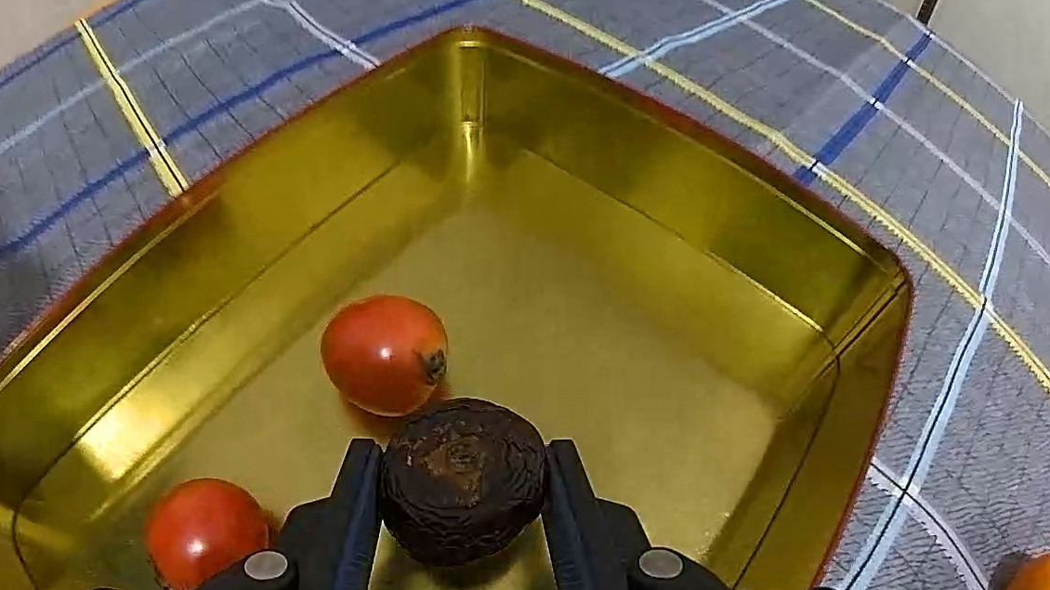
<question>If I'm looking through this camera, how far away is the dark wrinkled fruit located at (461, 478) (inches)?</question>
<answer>Approximately 4.0 inches.</answer>
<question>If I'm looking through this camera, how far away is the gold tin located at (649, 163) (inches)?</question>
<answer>Approximately 7.0 inches.</answer>
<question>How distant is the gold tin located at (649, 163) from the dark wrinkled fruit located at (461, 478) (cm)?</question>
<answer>Approximately 12.6 centimeters.</answer>
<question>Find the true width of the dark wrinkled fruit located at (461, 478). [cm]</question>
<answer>About 3.1 centimeters, judging by the image.</answer>
